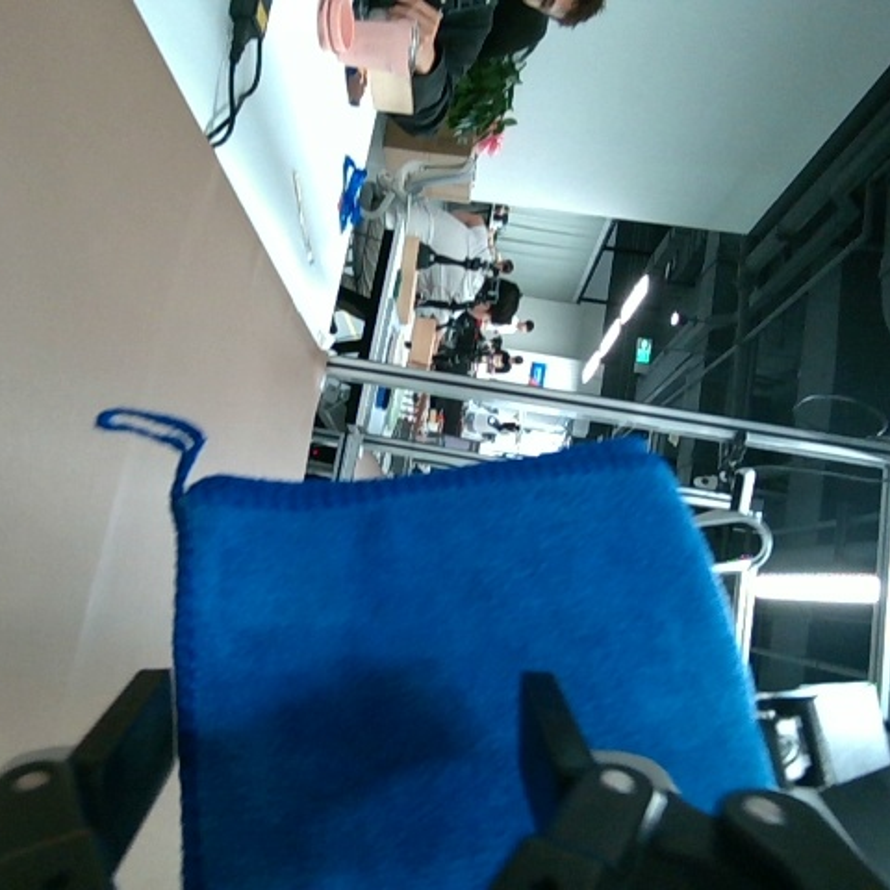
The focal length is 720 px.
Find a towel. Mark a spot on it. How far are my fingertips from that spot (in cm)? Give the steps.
Where the fingertips would meet: at (346, 724), depth ≈ 16.4 cm
Towel: at (444, 629), depth ≈ 17.3 cm
Forward = object depth − fingertip depth = 17.3 − 16.4 = 0.9 cm
Right of the fingertips ≈ 2.3 cm
Down from the fingertips ≈ -2.0 cm
Total distance = √(forward² + right² + down²) = √(0.9² + 2.3² + (-2.0)²) = 3.2 cm
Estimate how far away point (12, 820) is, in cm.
10.2
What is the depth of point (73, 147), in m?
0.55
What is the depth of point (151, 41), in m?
0.63
